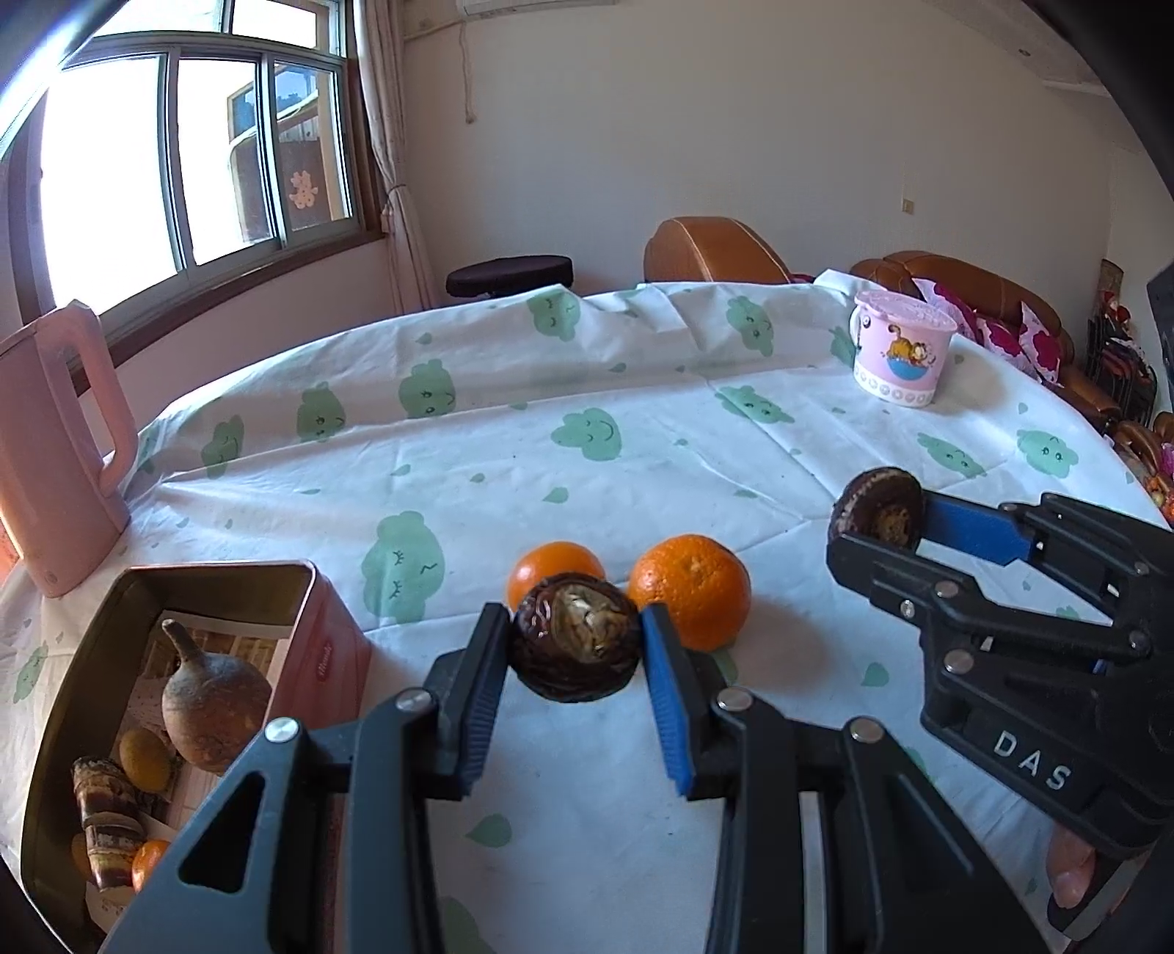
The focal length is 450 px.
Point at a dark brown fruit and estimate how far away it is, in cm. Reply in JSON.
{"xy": [577, 630], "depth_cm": 10.8}
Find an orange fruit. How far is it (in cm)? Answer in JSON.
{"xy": [690, 574], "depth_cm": 14.9}
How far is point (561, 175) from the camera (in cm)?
185.2
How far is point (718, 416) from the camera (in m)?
0.297
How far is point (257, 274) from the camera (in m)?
1.064
